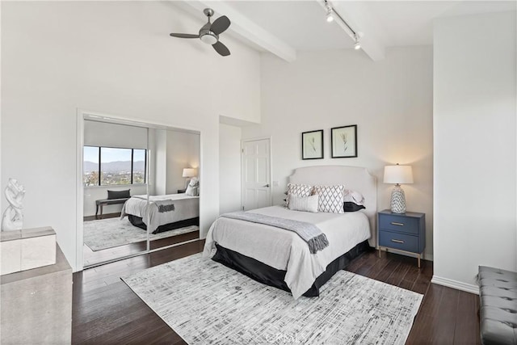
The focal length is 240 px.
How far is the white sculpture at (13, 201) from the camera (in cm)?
177.7
